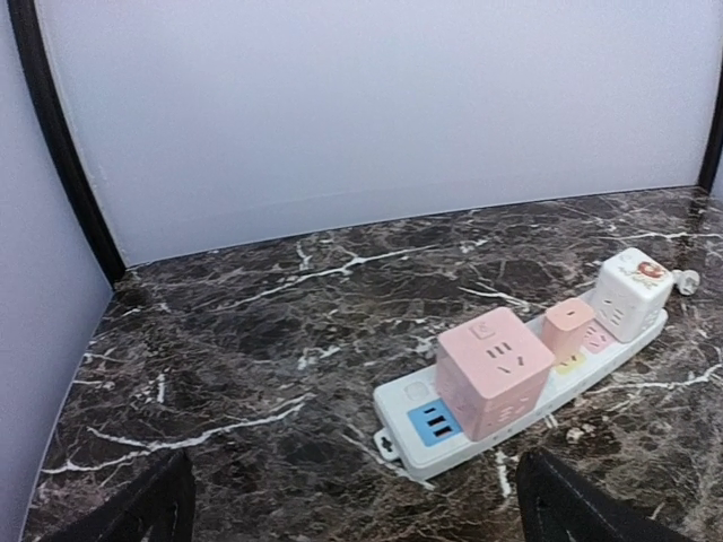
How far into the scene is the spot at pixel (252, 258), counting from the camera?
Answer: 51.7 cm, roughly.
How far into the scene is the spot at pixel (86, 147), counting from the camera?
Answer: 45.7 cm, roughly.
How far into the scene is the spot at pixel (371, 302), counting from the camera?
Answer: 41.8 cm, roughly.
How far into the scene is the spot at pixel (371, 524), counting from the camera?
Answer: 22.9 cm, roughly.
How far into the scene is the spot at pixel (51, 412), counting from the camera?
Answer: 35.1 cm, roughly.
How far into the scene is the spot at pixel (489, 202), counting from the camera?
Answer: 59.1 cm, roughly.
